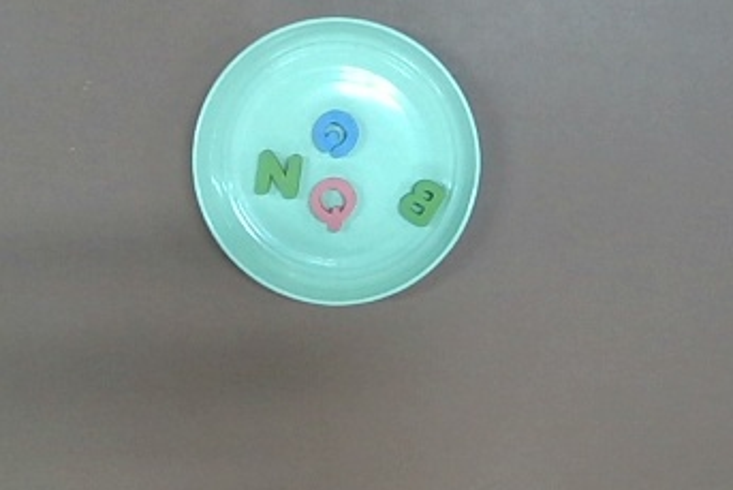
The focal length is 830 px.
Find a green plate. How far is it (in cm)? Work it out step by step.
Pixel: (332, 270)
Endpoints: (193, 161), (481, 161)
Size in the image = 481 - 193 = 288 px
Actual size ~ 19.9 cm
Depth = focal length * actual size / size in the image = 830 * 19.9 / 288 = 57.4 cm
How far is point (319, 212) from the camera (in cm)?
59.4
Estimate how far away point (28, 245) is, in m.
0.606
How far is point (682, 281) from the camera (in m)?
0.608
